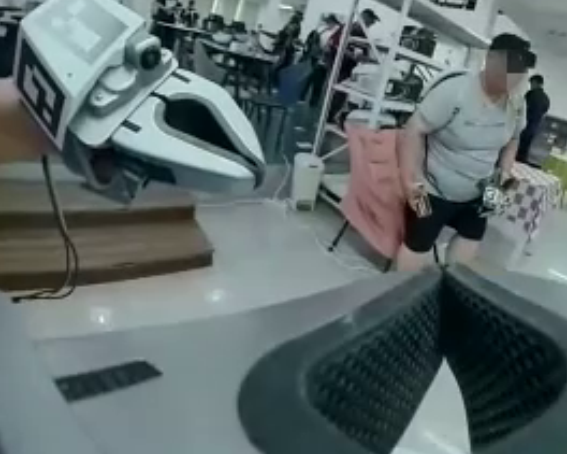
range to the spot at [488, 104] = 122 cm
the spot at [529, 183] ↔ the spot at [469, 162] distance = 103 cm
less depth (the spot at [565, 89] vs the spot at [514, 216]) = The spot at [514, 216]
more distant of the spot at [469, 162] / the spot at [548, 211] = The spot at [548, 211]
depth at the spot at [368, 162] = 217 cm
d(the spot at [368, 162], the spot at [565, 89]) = 472 cm
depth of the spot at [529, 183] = 196 cm
